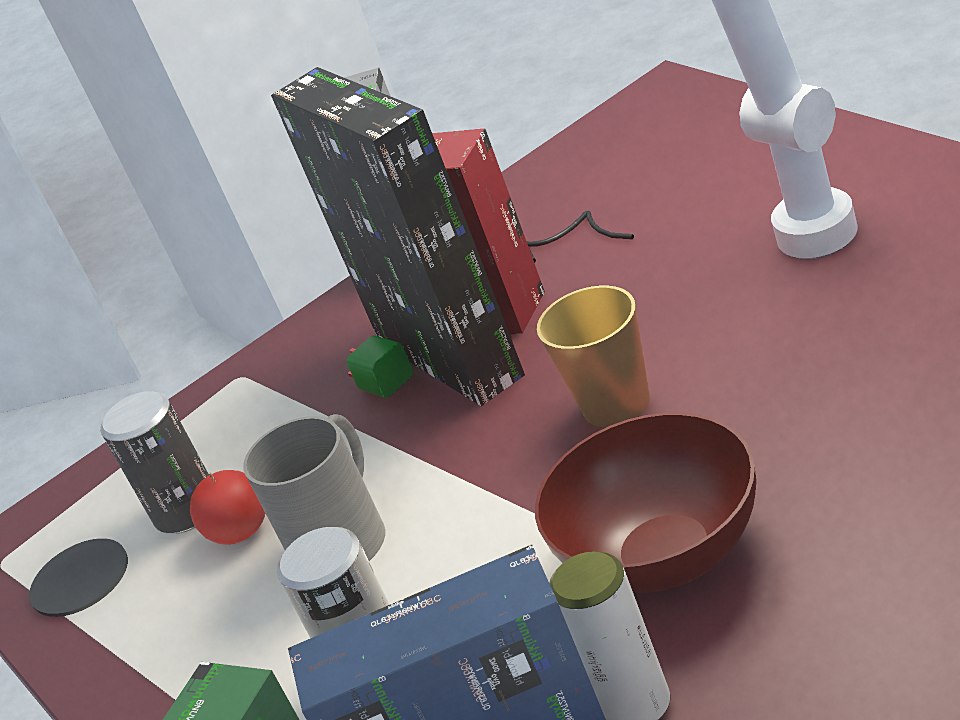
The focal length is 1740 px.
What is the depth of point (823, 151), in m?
1.759
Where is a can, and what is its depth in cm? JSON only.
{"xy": [611, 637], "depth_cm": 117.3}
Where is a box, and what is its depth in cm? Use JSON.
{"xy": [400, 230], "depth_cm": 150.5}
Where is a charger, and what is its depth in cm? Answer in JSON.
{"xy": [379, 366], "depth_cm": 163.9}
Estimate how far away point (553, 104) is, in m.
3.438
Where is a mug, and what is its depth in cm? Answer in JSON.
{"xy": [317, 489], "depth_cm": 141.5}
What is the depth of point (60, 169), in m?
3.953
